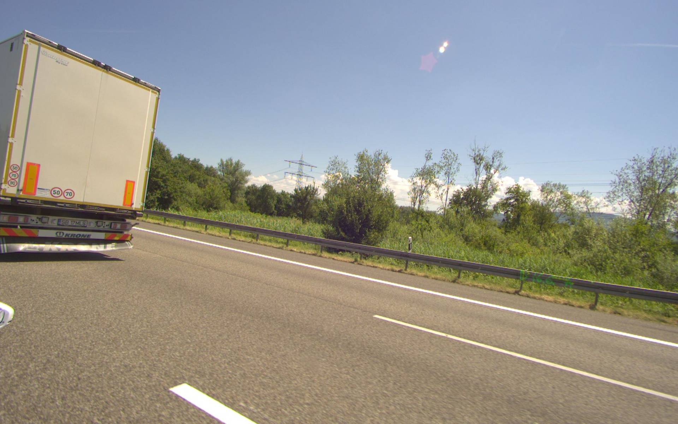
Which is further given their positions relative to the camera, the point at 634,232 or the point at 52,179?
the point at 634,232

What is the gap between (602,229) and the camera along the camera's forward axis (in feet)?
88.1

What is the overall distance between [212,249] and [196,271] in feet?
16.1

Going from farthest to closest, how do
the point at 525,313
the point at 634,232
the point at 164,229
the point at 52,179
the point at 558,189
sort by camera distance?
the point at 558,189 → the point at 634,232 → the point at 164,229 → the point at 525,313 → the point at 52,179

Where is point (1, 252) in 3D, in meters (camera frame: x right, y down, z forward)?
(-7.13, 0.62, 7.33)

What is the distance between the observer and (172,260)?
915 centimetres

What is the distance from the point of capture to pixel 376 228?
60.3 feet

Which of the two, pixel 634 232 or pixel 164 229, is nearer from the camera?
pixel 164 229

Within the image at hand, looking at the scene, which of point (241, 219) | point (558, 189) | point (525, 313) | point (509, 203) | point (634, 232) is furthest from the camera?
point (509, 203)

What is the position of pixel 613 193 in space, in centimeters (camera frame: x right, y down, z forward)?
(2527, -249, 3229)

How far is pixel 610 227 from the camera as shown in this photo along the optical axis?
964 inches

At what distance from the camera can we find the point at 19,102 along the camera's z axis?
591 cm

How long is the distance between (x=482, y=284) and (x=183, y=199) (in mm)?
52086

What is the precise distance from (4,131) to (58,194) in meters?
1.66

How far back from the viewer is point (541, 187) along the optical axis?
42.9 metres

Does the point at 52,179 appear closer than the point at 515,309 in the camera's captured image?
Yes

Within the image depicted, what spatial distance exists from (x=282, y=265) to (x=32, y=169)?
6554 mm

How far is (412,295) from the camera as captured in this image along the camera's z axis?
8573 mm

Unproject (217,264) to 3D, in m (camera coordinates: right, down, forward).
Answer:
(-3.34, 1.13, 9.47)

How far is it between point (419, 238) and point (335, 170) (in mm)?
21149

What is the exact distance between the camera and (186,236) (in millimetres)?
16367

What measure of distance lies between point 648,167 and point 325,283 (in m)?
32.2

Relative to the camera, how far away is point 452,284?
11.6 m
